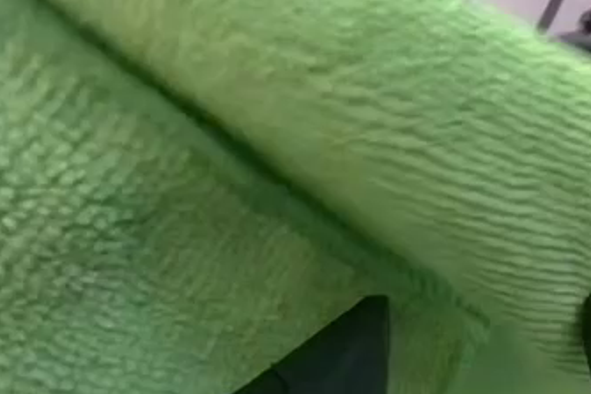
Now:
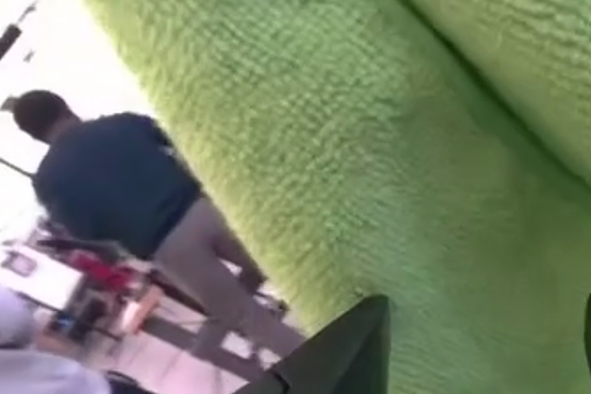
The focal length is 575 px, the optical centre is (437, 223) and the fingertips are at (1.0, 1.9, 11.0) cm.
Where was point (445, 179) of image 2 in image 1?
[217, 286]
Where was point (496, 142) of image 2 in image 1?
[284, 230]
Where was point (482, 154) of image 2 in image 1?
[267, 248]
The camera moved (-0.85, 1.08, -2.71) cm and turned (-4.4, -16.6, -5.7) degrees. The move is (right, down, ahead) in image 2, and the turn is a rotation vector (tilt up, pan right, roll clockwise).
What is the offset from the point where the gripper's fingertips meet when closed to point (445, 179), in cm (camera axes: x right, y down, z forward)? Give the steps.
Match in image 1: (217, 286)
Lens distortion: small
Corrected for the turn = (217, 286) rotated by (4.4, 16.6, 5.7) degrees = (391, 226)
Disparity in x = 391 − 445 = -54 px
Pixels from centre = 391 − 437 = -46 px
Depth = (focal length × move right − pixels from centre × move ahead) / disparity = (575 × (-0.85) − (-46) × (-2.71)) / (-54) = (-488.75 − 124.66) / (-54) = -613.41 / (-54) = 11.4 cm
Right of the camera = (x − centre x) × depth / focal length = (445 − 437) × 11.4 / 575 = 0.2 cm
Down from the camera = (y − centre y) × depth / focal length = (179 − 223) × 11.4 / 575 = -0.9 cm
From the fingertips = (right, down, depth) − fingertips = (0.2, -0.9, 11.4) − (1.0, 1.9, 11.0) = (-0.8, -2.8, 0.4) cm
Would the fingertips close on that exact spot? no
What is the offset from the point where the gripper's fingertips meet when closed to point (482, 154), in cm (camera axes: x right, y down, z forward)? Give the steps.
Match in image 1: (267, 248)
Lens distortion: small
Corrected for the turn = (267, 248) rotated by (4.4, 16.6, 5.7) degrees = (439, 195)
Disparity in x = 439 − 482 = -43 px
Pixels from centre = 439 − 437 = 2 px
Depth = (focal length × move right − pixels from centre × move ahead) / disparity = (575 × (-0.85) − 2 × (-2.71)) / (-43) = (-488.75 − (-5.42)) / (-43) = -483.33 / (-43) = 11.2 cm
Right of the camera = (x − centre x) × depth / focal length = (482 − 437) × 11.2 / 575 = 0.9 cm
Down from the camera = (y − centre y) × depth / focal length = (154 − 223) × 11.2 / 575 = -1.3 cm
From the fingertips = (right, down, depth) − fingertips = (0.9, -1.3, 11.2) − (1.0, 1.9, 11.0) = (-0.1, -3.2, 0.2) cm
Would the fingertips close on that exact spot? no
